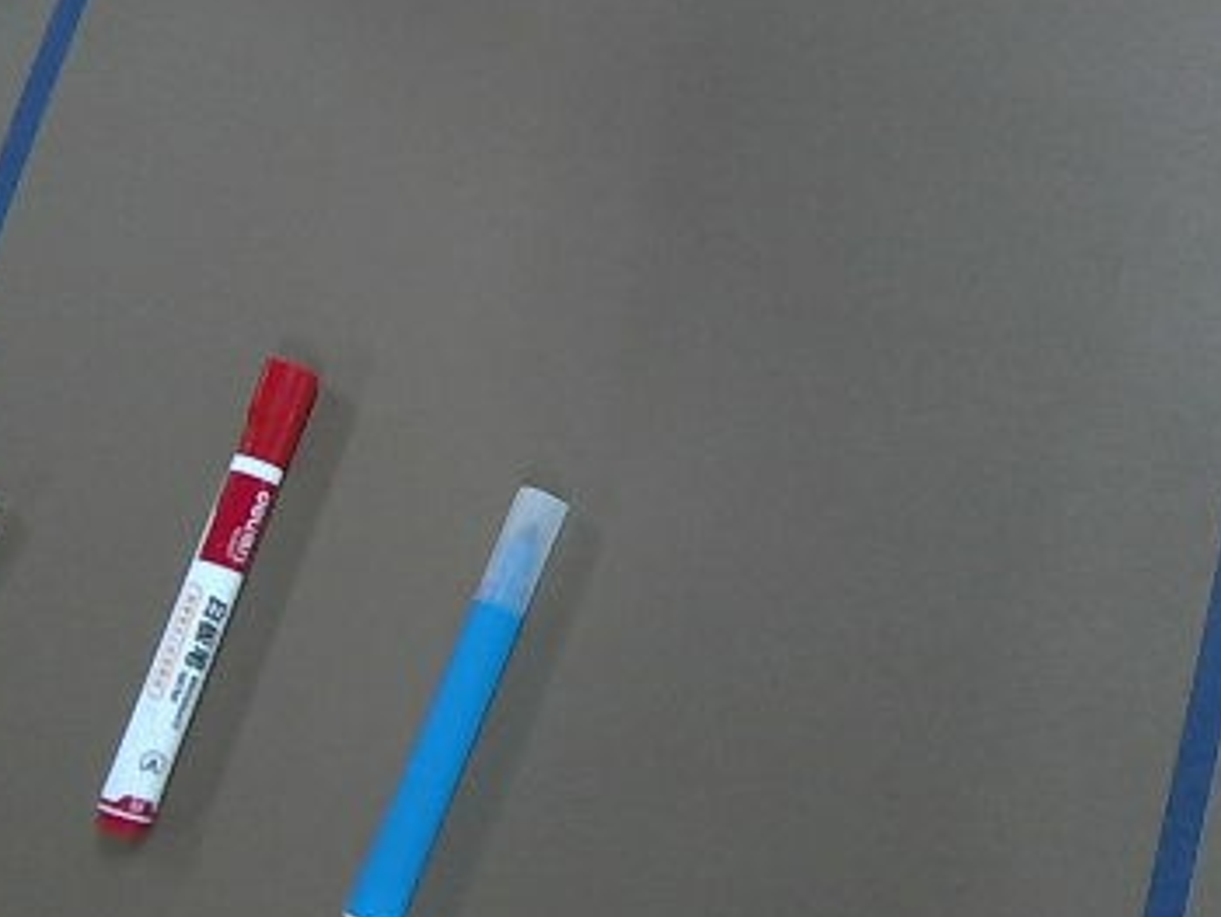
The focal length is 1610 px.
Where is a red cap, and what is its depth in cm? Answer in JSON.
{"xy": [287, 392], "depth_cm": 47.8}
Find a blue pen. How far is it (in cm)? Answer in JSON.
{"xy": [535, 517], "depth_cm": 46.0}
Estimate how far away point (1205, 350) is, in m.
0.454
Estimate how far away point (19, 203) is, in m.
0.518
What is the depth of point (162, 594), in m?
0.480
